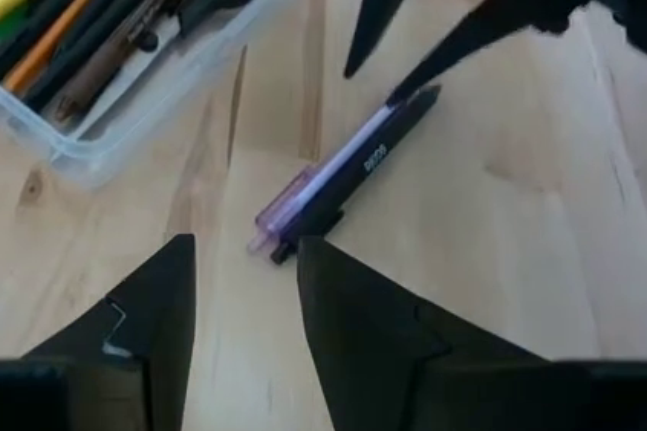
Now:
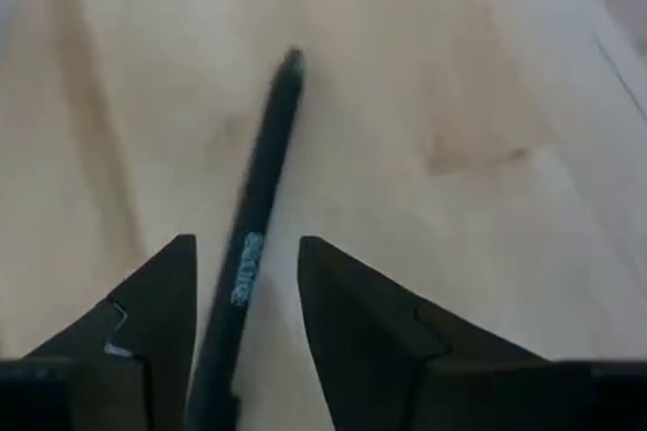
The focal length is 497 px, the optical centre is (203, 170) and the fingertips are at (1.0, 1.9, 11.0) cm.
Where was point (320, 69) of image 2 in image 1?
[446, 99]
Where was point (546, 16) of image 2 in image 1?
[586, 131]
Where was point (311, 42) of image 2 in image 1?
[447, 85]
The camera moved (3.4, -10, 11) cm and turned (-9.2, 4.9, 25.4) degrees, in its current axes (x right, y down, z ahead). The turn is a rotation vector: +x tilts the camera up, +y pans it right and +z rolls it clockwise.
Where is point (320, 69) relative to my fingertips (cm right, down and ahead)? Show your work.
In image 1: (446, 99)
Lens distortion: small
With the camera's turn undone = (446, 99) rotated by (9.2, -4.9, -25.4) degrees = (336, -70)
Shift in y = -70 - 69 = -139 px
Pixels from centre = -70 - 170 = -240 px
Depth = (focal length * move down - pixels from centre * move ahead) / shift = (497 * (-10) - (-240) * 11) / (-139) = (-4970 - (-2640)) / (-139) = -2330 / (-139) = 16.8 cm
Right of the camera = (x - centre x) * depth / focal length = (320 - 203) * 16.8 / 497 = 4.0 cm
Down from the camera = (y - centre y) * depth / focal length = (69 - 170) * 16.8 / 497 = -3.4 cm
From the fingertips = (right, down, depth) - fingertips = (4.0, -3.4, 16.8) - (1.0, 1.9, 11.0) = (3.0, -5.3, 5.8) cm
Between the fingers? no
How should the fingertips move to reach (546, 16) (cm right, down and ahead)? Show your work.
In image 1: (586, 131)
Lens distortion: small
With the camera's turn undone = (586, 131) rotated by (9.2, -4.9, -25.4) degrees = (471, -96)
Shift in y = -96 - 16 = -112 px
Pixels from centre = -96 - 170 = -266 px
Depth = (focal length * move down - pixels from centre * move ahead) / shift = (497 * (-10) - (-266) * 11) / (-112) = (-4970 - (-2926)) / (-112) = -2044 / (-112) = 18.2 cm
Right of the camera ~ 12.8 cm
Down from the camera ~ -5.8 cm
From the fingertips = (right, down, depth) - fingertips = (12.8, -5.8, 18.2) - (1.0, 1.9, 11.0) = (11.8, -7.7, 7.2) cm
Between the fingers? no
